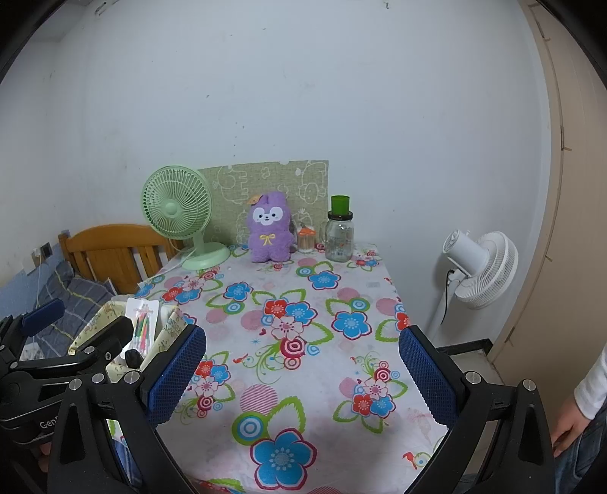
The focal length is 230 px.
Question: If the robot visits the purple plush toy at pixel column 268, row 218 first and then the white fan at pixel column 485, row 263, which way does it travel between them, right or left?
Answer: right

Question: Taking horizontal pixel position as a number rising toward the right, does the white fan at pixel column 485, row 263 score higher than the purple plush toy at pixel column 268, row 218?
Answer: yes

